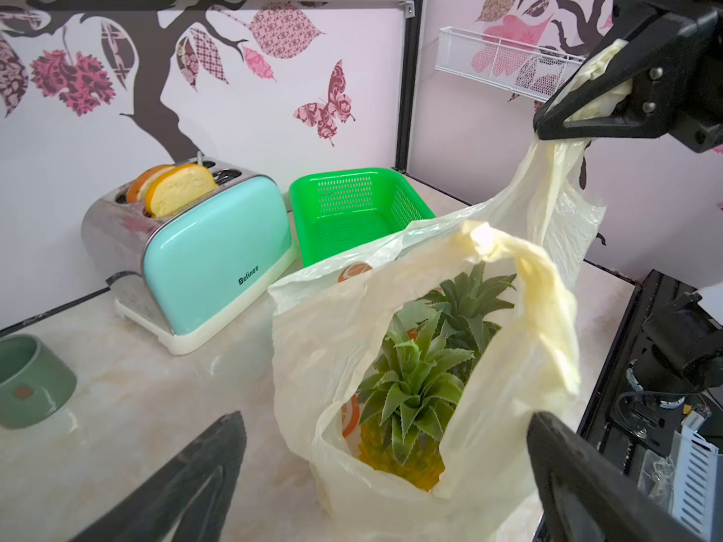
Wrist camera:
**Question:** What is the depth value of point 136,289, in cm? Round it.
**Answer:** 44

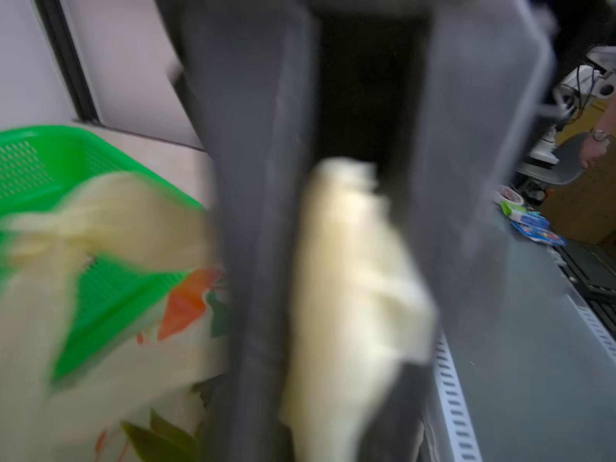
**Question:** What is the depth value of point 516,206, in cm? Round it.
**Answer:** 74

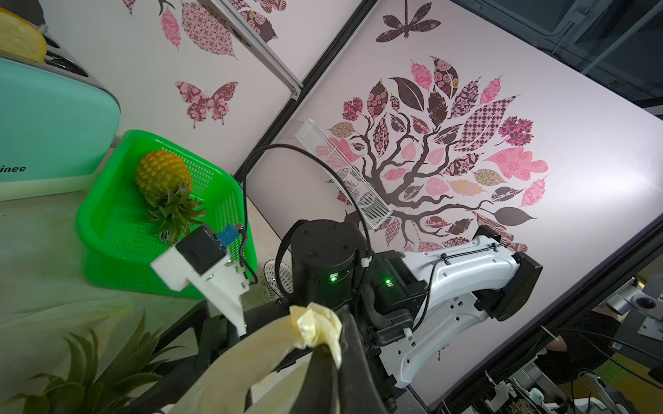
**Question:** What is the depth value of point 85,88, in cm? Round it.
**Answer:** 33

